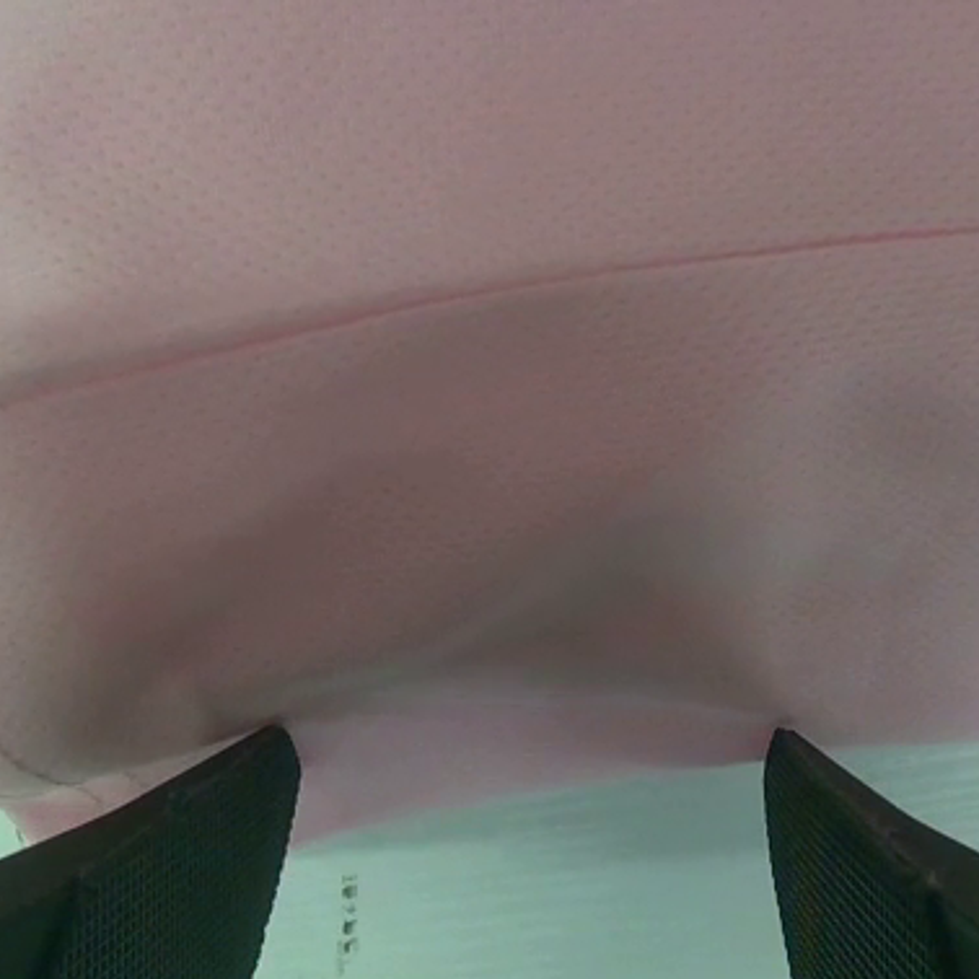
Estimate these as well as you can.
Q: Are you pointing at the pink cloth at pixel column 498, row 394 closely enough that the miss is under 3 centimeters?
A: Nope.
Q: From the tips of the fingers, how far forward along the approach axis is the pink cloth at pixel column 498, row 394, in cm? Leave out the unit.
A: 2.1
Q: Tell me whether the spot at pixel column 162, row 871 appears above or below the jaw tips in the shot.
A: Below.
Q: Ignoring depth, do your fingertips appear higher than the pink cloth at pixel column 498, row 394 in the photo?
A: Nope.
